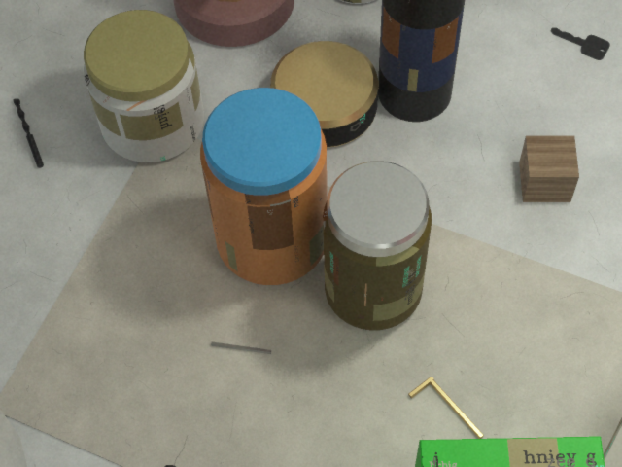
Q: Is the key at (587, 44) in front of the jar at (265, 184), as seen from the camera? Yes or no?
A: no
Q: Is the spot at pixel (234, 59) in front of the spot at pixel (562, 433), as seen from the camera? Yes or no?
A: no
Q: How far is it from the key at (587, 44) over to the jar at (265, 184)? [cm] A rough figure will do. Write numbers in words.
A: thirty-six centimetres
Q: For the log: distance between the spot at pixel (409, 108) and the spot at pixel (604, 166)? [cm] A rough figure will do. Write numbers in words.
A: sixteen centimetres
Q: Work out how far the spot at pixel (234, 59) is from the spot at pixel (562, 433). [cm] A rough figure will do. Write numbers in words.
A: forty centimetres
Q: Is the gap between the camera and the spot at pixel (604, 166) smaller than 200 centimetres? Yes or no?
A: yes
Q: At what distance from the camera does the spot at pixel (134, 108) appear? [cm] A rough figure will do. Write numbers in words.
A: eighty-six centimetres
